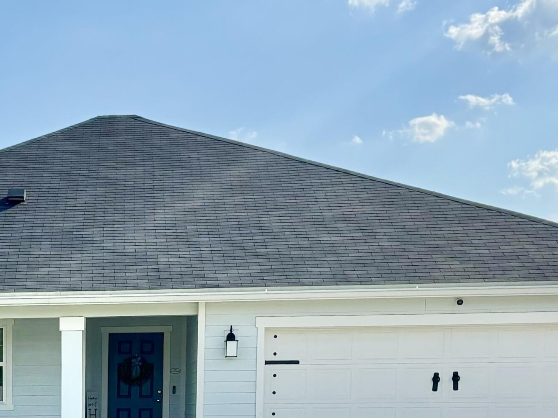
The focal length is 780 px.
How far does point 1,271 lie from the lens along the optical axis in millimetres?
10997

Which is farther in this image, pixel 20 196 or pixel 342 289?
pixel 20 196

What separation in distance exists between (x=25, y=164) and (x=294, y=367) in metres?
6.78

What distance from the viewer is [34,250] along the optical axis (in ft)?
38.3

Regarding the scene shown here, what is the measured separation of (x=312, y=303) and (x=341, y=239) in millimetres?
1649

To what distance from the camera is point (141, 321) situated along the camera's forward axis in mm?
12655

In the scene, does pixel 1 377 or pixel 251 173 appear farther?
pixel 251 173

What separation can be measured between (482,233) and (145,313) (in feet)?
18.4

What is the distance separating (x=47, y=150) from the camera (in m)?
15.1

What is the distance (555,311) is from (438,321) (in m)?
1.62

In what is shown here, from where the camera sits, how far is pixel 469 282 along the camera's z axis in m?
11.3

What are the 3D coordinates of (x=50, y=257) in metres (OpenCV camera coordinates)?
(-3.44, 0.74, 11.45)

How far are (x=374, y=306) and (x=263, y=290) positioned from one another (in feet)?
5.35

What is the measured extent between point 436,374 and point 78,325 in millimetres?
5103

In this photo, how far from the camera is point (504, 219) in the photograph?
13.6 meters

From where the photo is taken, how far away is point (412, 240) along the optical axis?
12.7m

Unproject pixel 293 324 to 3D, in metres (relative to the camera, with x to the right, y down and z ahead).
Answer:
(0.17, 1.63, 11.18)

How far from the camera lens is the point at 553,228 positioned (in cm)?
1337

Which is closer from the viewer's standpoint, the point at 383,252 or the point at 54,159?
the point at 383,252

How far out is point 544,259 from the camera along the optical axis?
39.9 feet

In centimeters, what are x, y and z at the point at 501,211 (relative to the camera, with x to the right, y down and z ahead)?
(366, 5, 1392)
